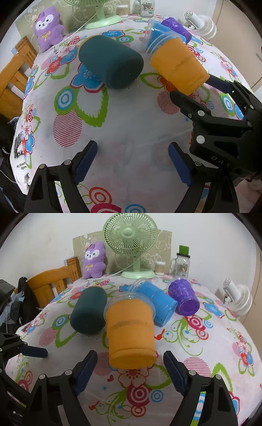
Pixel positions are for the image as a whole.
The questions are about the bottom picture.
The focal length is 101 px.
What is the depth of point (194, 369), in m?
0.117
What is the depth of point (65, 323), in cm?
20.5
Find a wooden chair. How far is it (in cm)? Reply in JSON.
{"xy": [52, 280], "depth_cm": 52.0}
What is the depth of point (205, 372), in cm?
10.9
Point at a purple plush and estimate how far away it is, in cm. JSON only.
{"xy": [94, 260], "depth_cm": 42.3}
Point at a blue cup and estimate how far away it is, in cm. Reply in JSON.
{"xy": [157, 305], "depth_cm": 16.0}
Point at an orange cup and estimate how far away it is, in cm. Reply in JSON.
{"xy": [131, 334], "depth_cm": 10.0}
